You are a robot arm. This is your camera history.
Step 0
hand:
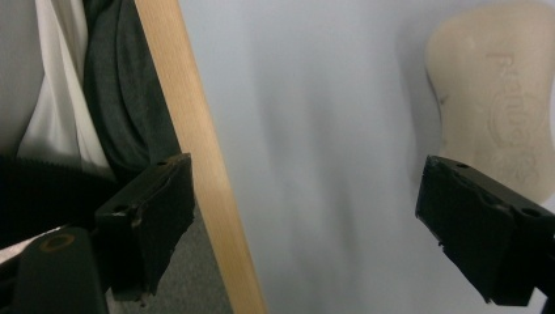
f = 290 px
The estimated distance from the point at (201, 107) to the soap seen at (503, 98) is 15.3 cm.
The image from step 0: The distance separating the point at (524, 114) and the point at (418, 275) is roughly 10.7 cm.
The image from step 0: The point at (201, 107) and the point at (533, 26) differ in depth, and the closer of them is the point at (533, 26).
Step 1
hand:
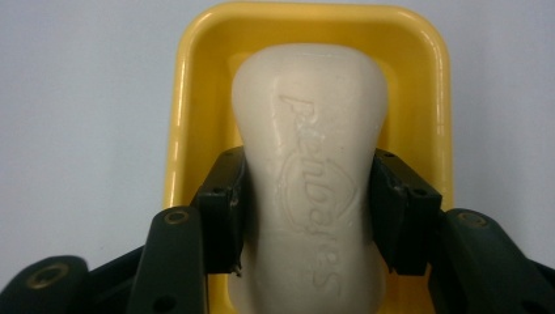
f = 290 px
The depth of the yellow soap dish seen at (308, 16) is 9.8 cm.
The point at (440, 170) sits 9.1 cm from the camera.
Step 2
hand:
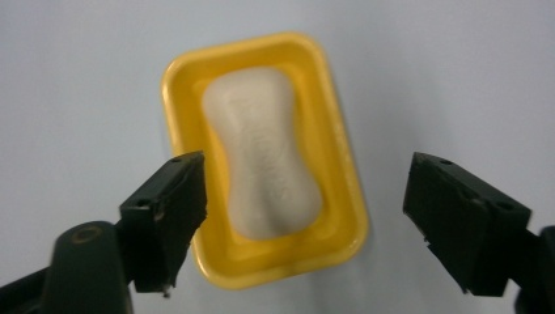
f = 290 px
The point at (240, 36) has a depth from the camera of 19.3 cm.
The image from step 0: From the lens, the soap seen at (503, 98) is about 11.3 cm away.
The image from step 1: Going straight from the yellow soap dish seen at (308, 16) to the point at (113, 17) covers 10.2 cm.
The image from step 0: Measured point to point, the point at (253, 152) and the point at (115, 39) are 14.3 cm apart.
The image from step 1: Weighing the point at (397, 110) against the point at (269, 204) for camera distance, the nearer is the point at (269, 204).
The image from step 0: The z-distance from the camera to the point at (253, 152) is 16.6 cm.
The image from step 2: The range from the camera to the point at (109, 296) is 4.7 cm.
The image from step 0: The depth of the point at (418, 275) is 17.2 cm.
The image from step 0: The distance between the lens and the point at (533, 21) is 11.1 cm.
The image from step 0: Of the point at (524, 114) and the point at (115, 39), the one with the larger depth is the point at (115, 39).
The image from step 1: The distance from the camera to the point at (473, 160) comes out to 12.8 cm.
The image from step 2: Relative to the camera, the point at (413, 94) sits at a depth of 19.5 cm.
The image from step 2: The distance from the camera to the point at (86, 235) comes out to 6.3 cm.
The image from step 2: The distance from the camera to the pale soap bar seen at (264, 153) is 14.3 cm.
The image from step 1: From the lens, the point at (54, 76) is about 13.6 cm away.
